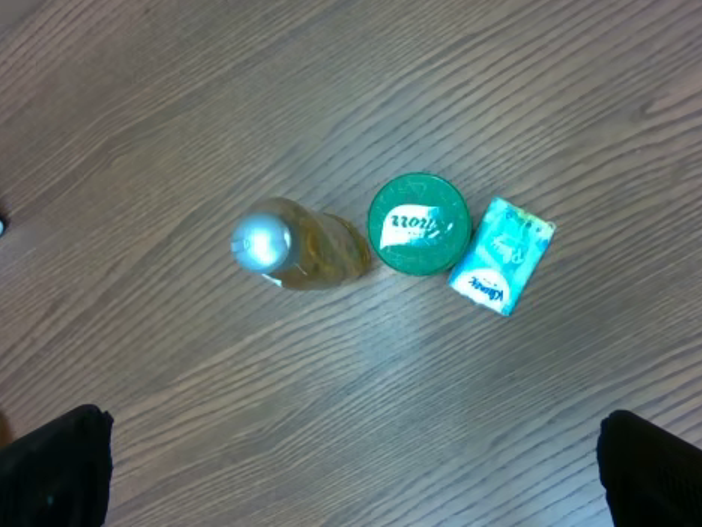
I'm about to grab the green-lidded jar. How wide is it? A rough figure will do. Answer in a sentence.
Side to side, the width of the green-lidded jar is about 0.06 m.

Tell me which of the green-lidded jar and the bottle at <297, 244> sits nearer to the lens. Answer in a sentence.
Comparing the green-lidded jar with the bottle at <297, 244>, the nearer to the camera is the bottle.

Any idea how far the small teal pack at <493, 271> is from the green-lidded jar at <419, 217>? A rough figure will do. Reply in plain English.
Straight-line distance, the small teal pack at <493, 271> to the green-lidded jar at <419, 217>: 0.08 m.

